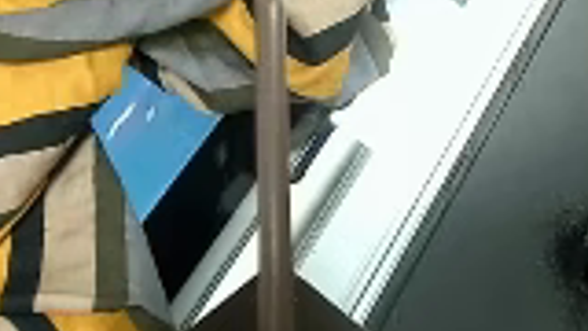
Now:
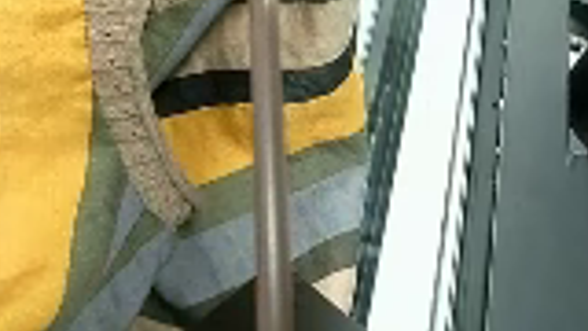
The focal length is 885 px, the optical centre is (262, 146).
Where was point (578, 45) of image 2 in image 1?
out of view
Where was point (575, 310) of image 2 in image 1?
out of view
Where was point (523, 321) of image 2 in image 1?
[584, 39]
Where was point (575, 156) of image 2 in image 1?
out of view
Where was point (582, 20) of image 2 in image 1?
out of view
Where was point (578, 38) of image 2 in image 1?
out of view
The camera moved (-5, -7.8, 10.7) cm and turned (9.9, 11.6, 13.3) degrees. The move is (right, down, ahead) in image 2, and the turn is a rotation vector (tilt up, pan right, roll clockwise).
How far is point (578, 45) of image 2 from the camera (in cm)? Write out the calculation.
Match in image 1: out of view, so can't triangulate
Depth ~ 50.3 cm
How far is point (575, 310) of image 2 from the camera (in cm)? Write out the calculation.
Match in image 1: out of view, so can't triangulate
Depth ~ 39.9 cm
